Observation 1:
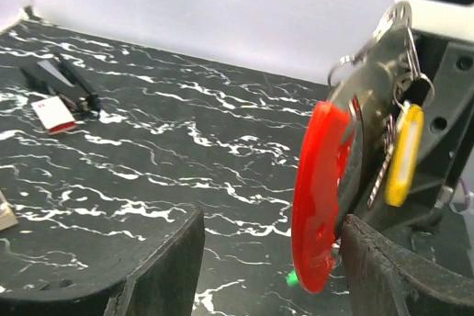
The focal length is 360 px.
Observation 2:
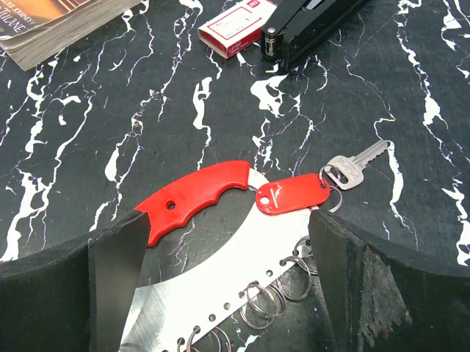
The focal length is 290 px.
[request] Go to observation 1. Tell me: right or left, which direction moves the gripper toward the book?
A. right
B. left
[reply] B
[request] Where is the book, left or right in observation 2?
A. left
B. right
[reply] A
